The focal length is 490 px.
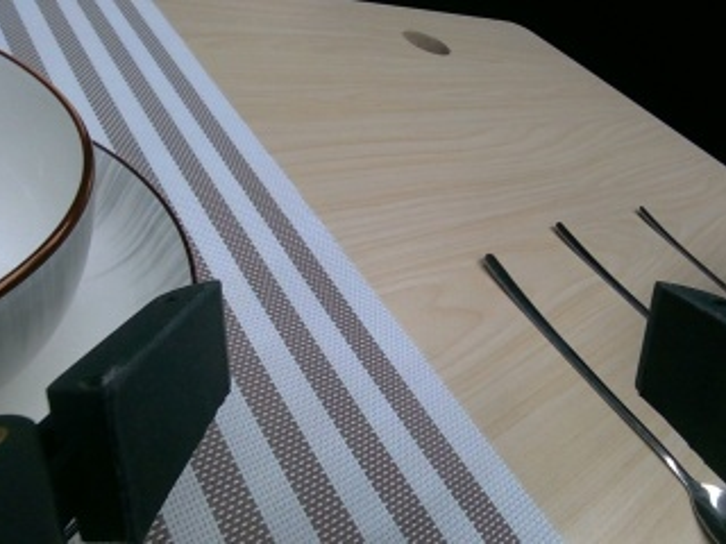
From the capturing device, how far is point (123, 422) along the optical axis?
2.48 inches

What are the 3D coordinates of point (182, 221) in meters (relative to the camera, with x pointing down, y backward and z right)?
(-0.022, -0.212, -0.076)

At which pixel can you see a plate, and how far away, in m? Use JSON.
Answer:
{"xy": [137, 248], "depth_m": 0.166}

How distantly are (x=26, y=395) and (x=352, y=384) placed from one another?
97 millimetres

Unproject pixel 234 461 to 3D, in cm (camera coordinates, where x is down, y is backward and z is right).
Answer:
(5.7, -15.0, -3.8)

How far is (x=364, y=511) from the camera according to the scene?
0.492ft

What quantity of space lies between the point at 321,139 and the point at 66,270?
0.207 metres

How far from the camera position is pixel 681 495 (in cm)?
18.9

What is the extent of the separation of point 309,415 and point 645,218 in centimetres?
30.4

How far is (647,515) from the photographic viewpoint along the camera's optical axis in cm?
17.8

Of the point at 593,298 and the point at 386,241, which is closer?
the point at 386,241

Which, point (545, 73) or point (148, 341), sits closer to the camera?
point (148, 341)

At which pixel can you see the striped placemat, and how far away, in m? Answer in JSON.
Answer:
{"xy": [282, 295], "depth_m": 0.200}

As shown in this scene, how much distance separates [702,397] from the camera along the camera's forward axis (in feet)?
0.259

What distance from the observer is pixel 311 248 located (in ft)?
0.735

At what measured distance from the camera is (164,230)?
0.163 meters

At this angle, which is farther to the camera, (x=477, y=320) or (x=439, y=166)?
(x=439, y=166)

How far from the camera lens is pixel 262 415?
16.2cm

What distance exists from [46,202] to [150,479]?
85 millimetres
